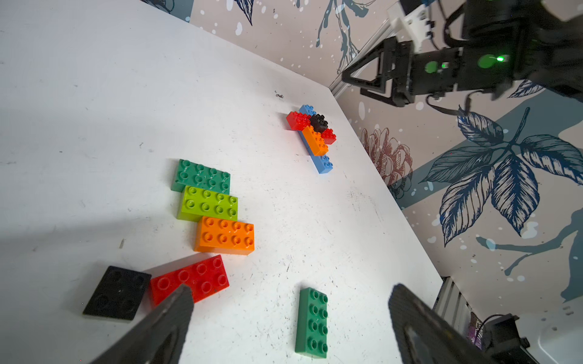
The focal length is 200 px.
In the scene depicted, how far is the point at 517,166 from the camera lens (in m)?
0.497

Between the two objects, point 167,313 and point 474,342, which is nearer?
point 167,313

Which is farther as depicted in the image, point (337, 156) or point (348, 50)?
point (348, 50)

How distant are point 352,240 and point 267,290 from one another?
219mm

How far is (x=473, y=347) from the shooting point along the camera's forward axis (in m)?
0.062

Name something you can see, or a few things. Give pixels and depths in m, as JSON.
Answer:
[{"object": "lone dark green brick", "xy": [311, 321], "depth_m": 0.243}, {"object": "black square brick", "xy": [118, 293], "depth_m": 0.155}, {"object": "loose red brick", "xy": [202, 277], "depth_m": 0.197}]

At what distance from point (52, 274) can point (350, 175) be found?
524mm

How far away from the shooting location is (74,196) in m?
0.183

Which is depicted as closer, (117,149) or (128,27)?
(117,149)

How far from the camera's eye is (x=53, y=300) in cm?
14.8

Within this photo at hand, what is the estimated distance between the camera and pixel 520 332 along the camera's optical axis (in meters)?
0.300

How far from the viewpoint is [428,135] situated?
63.0cm

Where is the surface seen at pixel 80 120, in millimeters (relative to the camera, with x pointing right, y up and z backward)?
(-223, 57, -217)

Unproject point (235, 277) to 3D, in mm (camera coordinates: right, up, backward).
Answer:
(-63, -107, -236)

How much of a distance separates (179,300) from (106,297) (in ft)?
0.381

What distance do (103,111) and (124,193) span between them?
0.335 ft

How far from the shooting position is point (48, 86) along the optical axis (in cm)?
21.4

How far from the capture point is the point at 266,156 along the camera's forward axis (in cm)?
37.3
